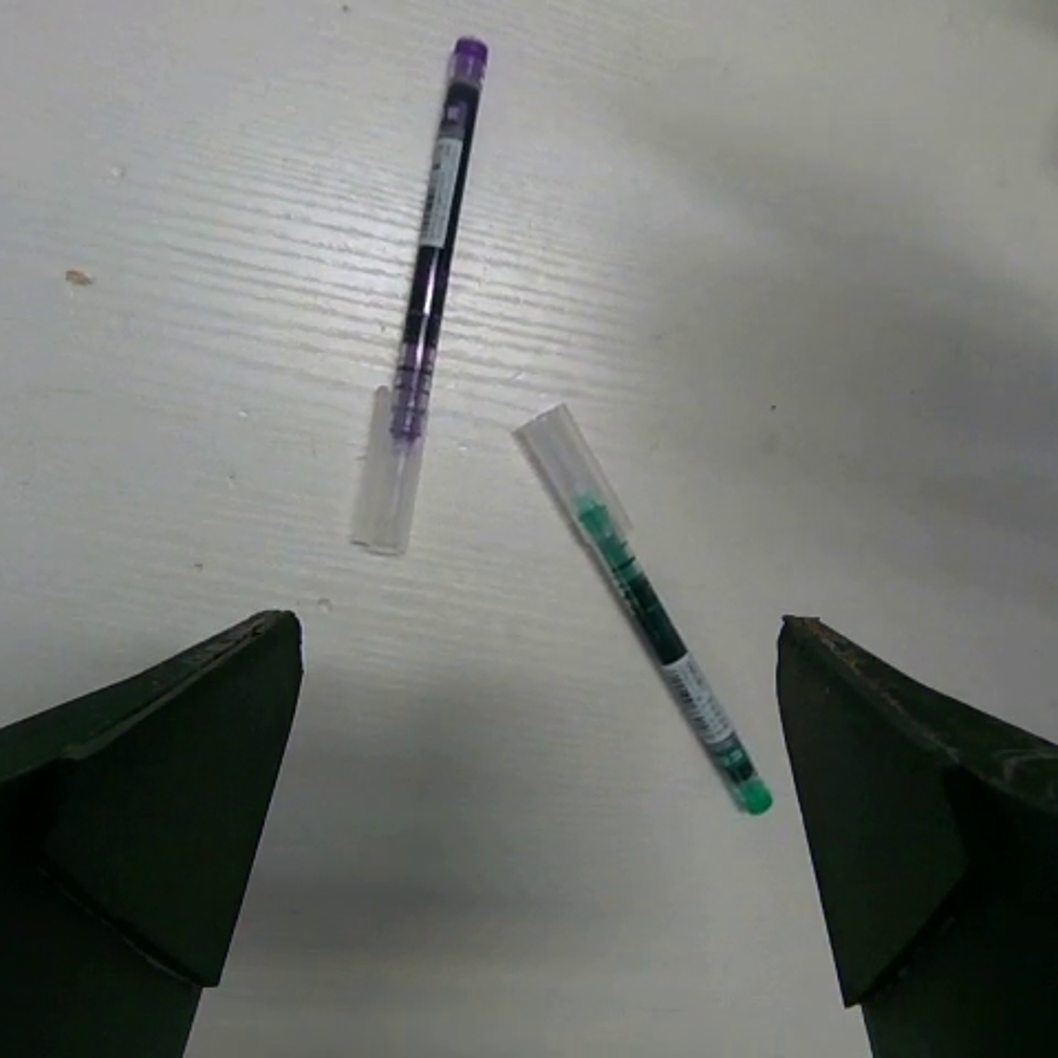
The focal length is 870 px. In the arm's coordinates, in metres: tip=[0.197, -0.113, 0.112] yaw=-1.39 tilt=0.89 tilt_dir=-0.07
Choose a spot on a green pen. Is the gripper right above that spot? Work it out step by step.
Green pen: pixel (649, 609)
Spot straight below the gripper: (443, 586)
Error right in the picture ≈ 0.060 m
Error up in the picture ≈ -0.008 m
Picture right, in the arm's axes = (cos(yaw), sin(yaw)) = (cos(-1.39), sin(-1.39)) = (0.180, -0.984)
Picture up, in the arm's axes = (-sin(yaw), cos(yaw)) = (0.984, 0.180)
Move = error right * picture right + error up * picture up = 0.060 * (0.180, -0.984) + (-0.008) * (0.984, 0.180) = (0.003, -0.060) m
New position = tip + move = (0.197, -0.113) + (0.003, -0.060) = (0.200, -0.173) m
Distance to move = sqrt(0.003^2 + (-0.060)^2) = 0.060 m
Lined up (within 0.02 m)? 0.060 >= 0.02, so no
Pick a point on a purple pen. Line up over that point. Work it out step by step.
Purple pen: pixel (430, 285)
Spot straight below the gripper: (443, 586)
Error right in the picture ≈ -0.004 m
Error up in the picture ≈ 0.082 m
Picture right, in the arm's axes = (cos(yaw), sin(yaw)) = (cos(-1.39), sin(-1.39)) = (0.180, -0.984)
Picture up, in the arm's axes = (-sin(yaw), cos(yaw)) = (0.984, 0.180)
Move = error right * picture right + error up * picture up = -0.004 * (0.180, -0.984) + 0.082 * (0.984, 0.180) = (0.080, 0.019) m
New position = tip + move = (0.197, -0.113) + (0.080, 0.019) = (0.277, -0.094) m
Distance to move = sqrt(0.080^2 + 0.019^2) = 0.082 m
Lined up to begin with (within 0.02 m)? 0.082 >= 0.02, so no
